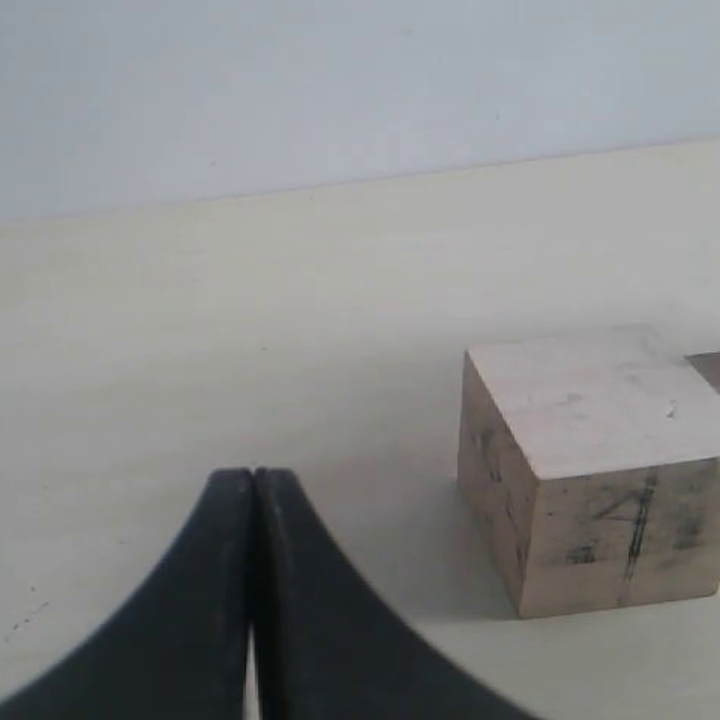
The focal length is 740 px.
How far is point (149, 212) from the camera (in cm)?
66.8
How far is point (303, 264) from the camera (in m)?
0.549
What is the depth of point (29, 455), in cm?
41.2
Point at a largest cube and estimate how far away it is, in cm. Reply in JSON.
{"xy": [594, 465], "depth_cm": 25.2}
